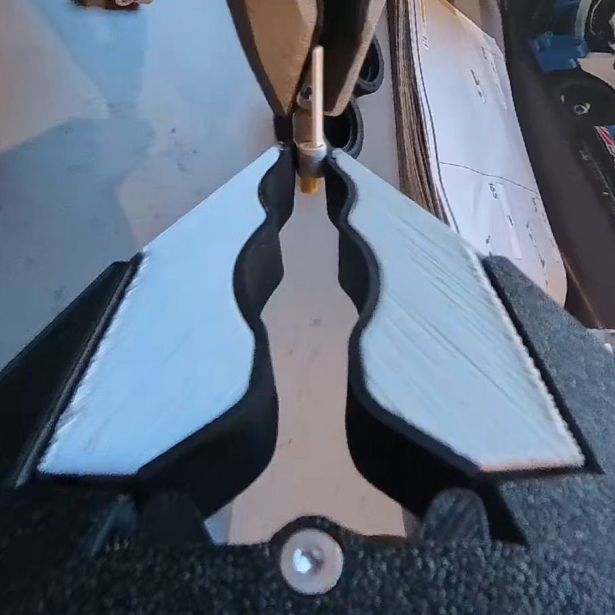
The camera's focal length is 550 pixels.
Question: Which object has the greater depth, pixel (510, 95) or pixel (514, 596)?
Answer: Pixel (510, 95), I'd say.

Question: Tell me if pixel (278, 526) is farther away than pixel (192, 440).
Answer: yes

Question: Is pixel (292, 307) nearer to the camera than pixel (161, 416), or the other way round?
Answer: Pretty sure it's pixel (161, 416).

Question: Q: distance between pixel (192, 440) and pixel (510, 95)? Answer in centimeters.
Answer: Close to 48.7 cm.

Question: Quick one: depth of pixel (310, 519)? Answer in centimeters.
Answer: Maybe 23.2 cm.

